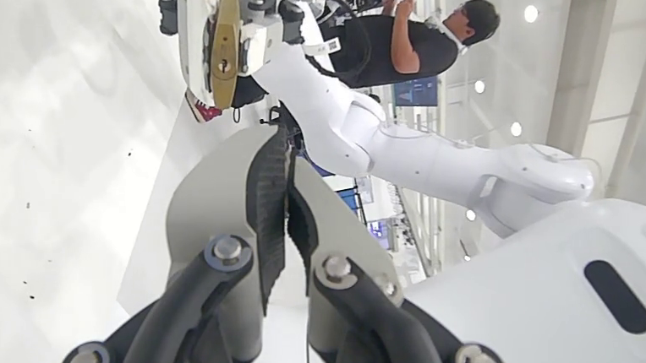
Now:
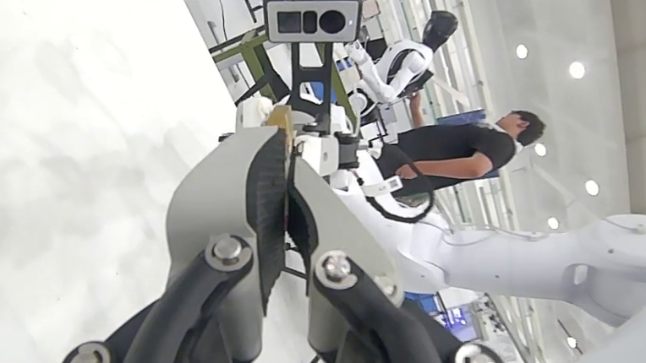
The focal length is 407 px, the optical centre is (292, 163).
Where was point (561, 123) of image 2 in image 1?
[504, 63]
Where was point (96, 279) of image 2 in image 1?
[6, 130]
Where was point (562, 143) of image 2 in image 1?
[500, 82]
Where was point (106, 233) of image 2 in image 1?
[20, 84]
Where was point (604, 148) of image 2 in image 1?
[536, 94]
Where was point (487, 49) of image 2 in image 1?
out of view
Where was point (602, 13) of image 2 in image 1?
out of view
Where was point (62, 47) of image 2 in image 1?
out of view
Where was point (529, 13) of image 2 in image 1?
out of view
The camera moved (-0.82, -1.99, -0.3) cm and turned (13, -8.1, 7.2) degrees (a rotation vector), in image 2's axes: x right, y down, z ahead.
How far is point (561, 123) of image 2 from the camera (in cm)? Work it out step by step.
Same point in image 1: (504, 63)
Lens distortion: too large to triangulate
Estimated depth ≈ 501.8 cm
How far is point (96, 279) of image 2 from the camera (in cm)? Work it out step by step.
Same point in image 1: (6, 130)
Lens distortion: too large to triangulate
Estimated depth ≈ 26.6 cm
